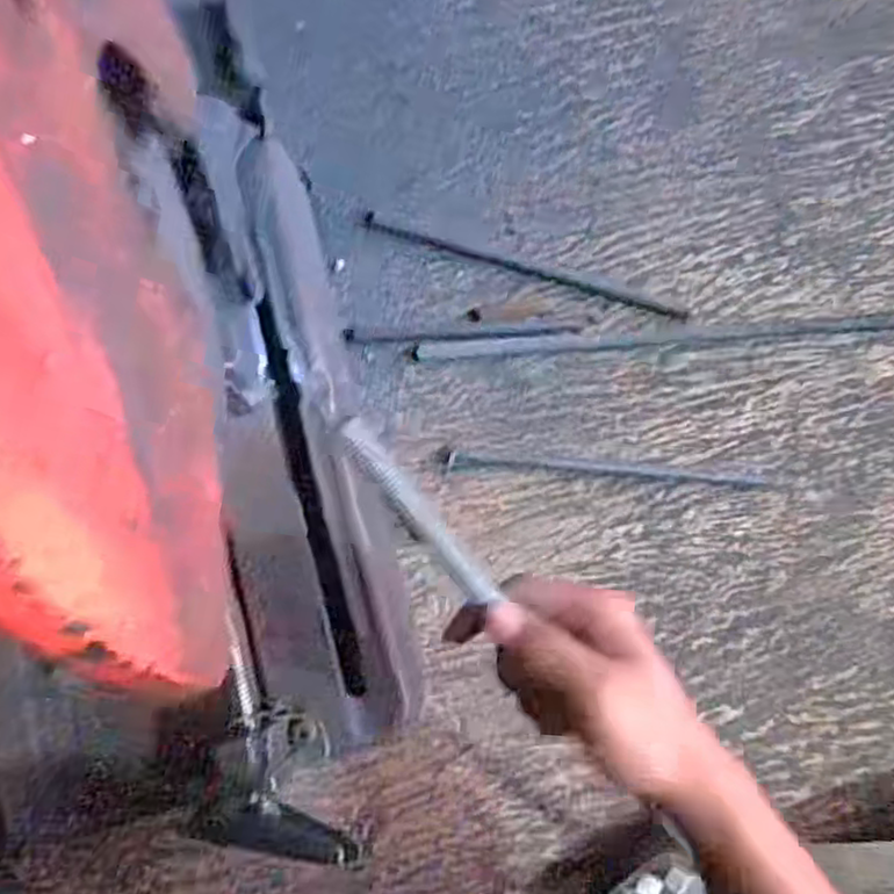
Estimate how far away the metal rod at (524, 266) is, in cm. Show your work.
Opposite edges: (362, 219), (691, 315)
Real size ≈ 27.0 cm
Size in the image = √((691 - 362)² + (315 - 219)²) = 343 px
Focal length ≈ 780 px
Depth = focal length × real size / size in the image = 780 × 27.0 / 343 = 61.4 cm
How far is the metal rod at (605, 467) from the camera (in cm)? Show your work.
Opposite edges: (435, 458), (768, 477)
Real size ≈ 25.4 cm
Size in the image = √((768 - 435)² + (477 - 458)²) = 334 px
Depth = focal length × real size / size in the image = 780 × 25.4 / 334 = 59.3 cm
